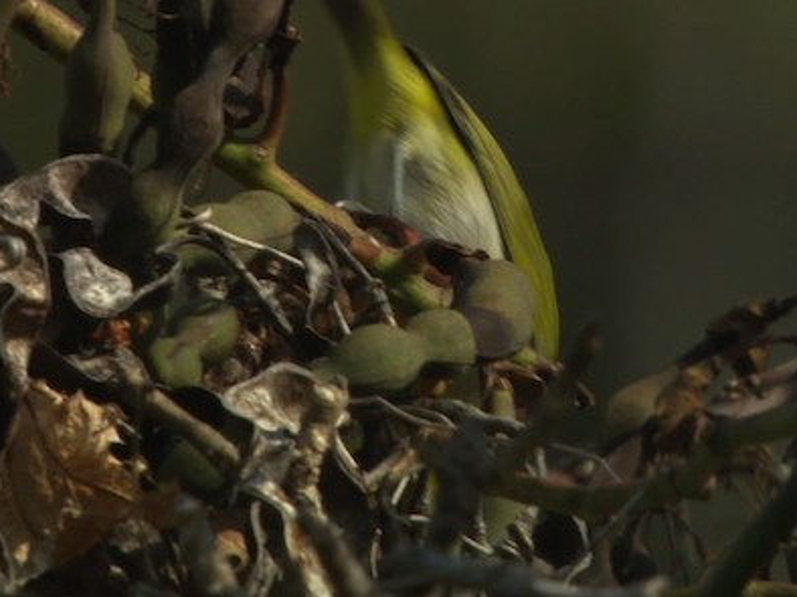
**Question:** How much distance lies between the brown dried leaf near [61, 478] and the green seed pod near [98, 79], point to point? [centimeters]
**Answer:** 8.0

**Question:** Find the distance between the brown dried leaf near [61, 478] and the camera. [centimeters]
**Answer:** 63.7

**Question:** How far is the green seed pod near [98, 79] from where the picture was taken? [centimeters]
**Answer:** 66.8

